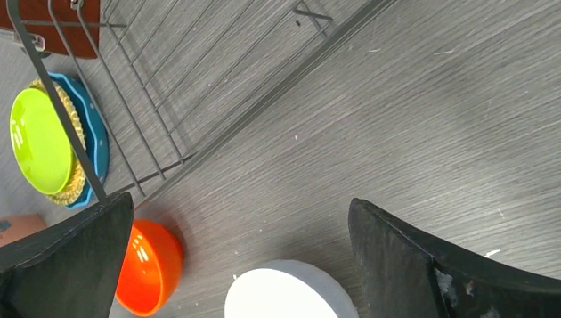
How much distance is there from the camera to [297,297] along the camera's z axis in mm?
289

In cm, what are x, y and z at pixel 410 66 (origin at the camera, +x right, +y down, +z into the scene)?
(9.1, -6.6, 28.1)

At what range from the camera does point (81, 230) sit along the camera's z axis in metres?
0.10

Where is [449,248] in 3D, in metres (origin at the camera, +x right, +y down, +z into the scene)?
(0.040, 0.022, 0.097)

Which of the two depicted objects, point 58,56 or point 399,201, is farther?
point 58,56

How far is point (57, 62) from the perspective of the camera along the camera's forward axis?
0.52 meters

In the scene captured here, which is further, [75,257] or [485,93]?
[485,93]

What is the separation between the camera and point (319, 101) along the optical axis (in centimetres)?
32.2

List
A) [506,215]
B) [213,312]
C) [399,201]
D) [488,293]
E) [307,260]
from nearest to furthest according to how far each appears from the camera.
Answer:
[488,293] < [506,215] < [399,201] < [307,260] < [213,312]

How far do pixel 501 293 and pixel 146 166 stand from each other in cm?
43.8

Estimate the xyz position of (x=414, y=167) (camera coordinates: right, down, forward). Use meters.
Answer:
(0.098, 0.007, 0.293)

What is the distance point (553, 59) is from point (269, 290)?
24.2 centimetres

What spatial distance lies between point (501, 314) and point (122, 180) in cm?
48.8

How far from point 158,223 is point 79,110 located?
0.18 metres

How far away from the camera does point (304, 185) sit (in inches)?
13.56

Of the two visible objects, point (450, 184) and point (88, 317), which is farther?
point (450, 184)

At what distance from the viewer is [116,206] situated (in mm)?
128

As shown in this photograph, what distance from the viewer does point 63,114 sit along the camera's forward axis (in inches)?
13.31

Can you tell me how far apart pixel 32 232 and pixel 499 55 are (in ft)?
2.22

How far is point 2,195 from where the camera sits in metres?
0.71

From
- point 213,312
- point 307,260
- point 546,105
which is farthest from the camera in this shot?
point 213,312

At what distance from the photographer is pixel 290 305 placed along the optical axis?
294 millimetres
